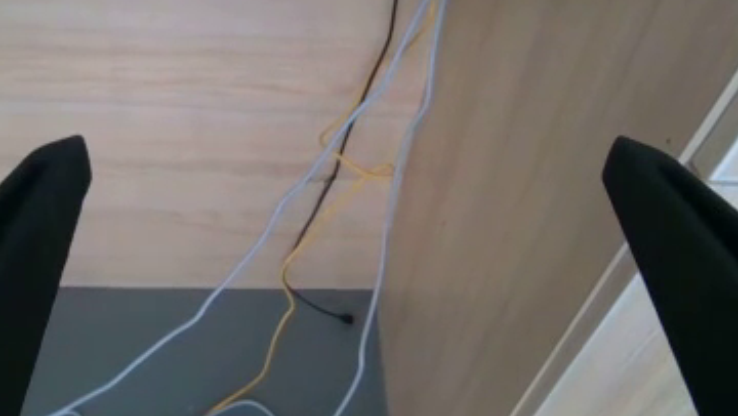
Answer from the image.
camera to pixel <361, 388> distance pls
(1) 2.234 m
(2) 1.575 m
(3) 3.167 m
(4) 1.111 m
4
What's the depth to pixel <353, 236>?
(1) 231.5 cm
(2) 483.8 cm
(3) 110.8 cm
3
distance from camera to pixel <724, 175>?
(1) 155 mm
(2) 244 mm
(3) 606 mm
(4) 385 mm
4
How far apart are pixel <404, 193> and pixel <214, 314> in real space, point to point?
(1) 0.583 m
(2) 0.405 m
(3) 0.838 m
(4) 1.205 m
2
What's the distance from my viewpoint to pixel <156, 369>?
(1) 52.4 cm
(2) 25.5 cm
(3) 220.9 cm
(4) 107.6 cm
4
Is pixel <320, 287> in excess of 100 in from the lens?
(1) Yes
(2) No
2
